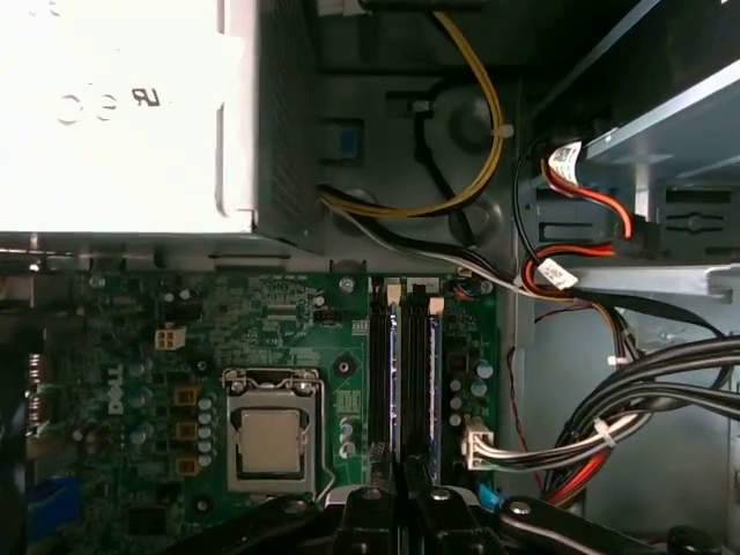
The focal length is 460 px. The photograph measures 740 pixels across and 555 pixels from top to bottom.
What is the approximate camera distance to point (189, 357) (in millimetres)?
240

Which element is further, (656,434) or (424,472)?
(656,434)

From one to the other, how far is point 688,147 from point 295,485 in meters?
0.23

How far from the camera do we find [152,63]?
97mm

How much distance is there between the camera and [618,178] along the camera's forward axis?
0.21m

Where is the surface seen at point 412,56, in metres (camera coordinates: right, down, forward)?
(0.022, -0.112, 0.224)

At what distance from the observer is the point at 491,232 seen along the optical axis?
249mm

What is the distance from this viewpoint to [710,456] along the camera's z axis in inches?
10.34

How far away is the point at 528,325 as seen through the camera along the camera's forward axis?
24.5 centimetres

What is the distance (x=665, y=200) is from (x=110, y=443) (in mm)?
323

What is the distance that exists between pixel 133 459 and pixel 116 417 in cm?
2.4

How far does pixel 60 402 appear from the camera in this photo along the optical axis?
0.24 meters

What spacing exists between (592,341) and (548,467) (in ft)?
0.30

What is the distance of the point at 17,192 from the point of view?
0.10m

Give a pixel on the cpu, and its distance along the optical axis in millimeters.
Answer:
(268, 439), 235 millimeters

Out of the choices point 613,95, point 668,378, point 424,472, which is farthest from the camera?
point 668,378

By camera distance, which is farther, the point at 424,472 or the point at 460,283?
the point at 460,283

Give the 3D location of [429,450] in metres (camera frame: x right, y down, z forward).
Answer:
(0.030, 0.081, 0.222)
